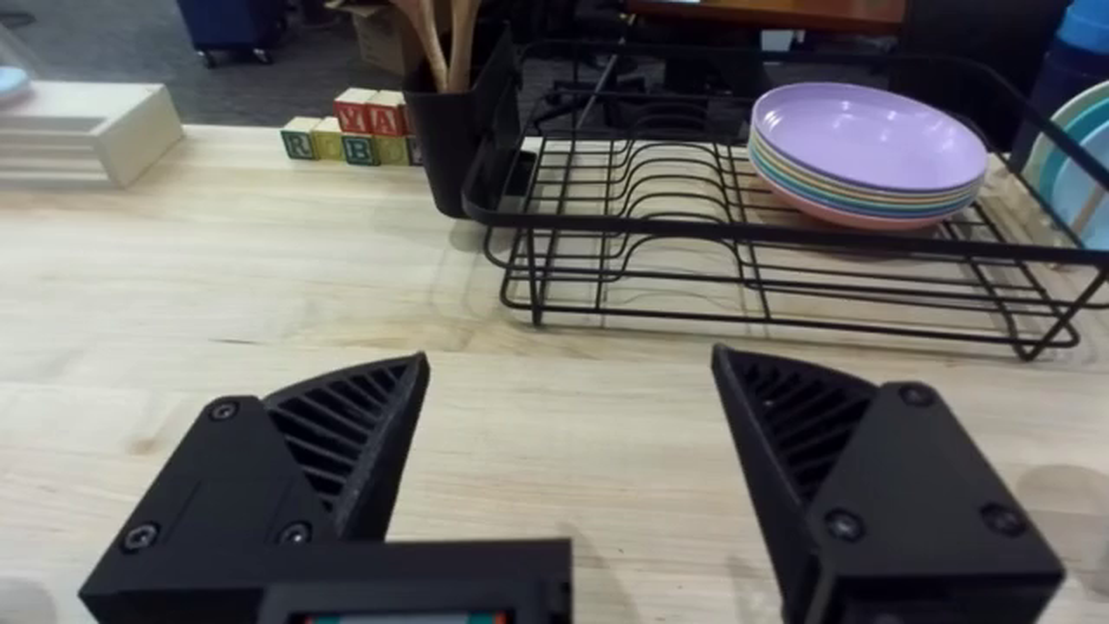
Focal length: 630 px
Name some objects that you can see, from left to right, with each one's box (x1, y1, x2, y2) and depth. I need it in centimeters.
white wooden box: [0, 81, 184, 187], 55.0 cm
wooden letter block: [281, 116, 322, 159], 59.4 cm
wooden letter block: [312, 116, 345, 161], 59.1 cm
wooden letter block: [334, 88, 378, 135], 56.7 cm
wooden letter block: [341, 133, 378, 166], 59.3 cm
wooden letter block: [369, 92, 407, 137], 57.1 cm
wooden letter block: [374, 135, 409, 166], 59.1 cm
black utensil holder: [404, 24, 520, 218], 41.8 cm
wooden utensil: [447, 0, 480, 92], 45.1 cm
black wire dish rack: [464, 42, 1109, 361], 53.4 cm
purple plate: [752, 83, 988, 192], 55.0 cm

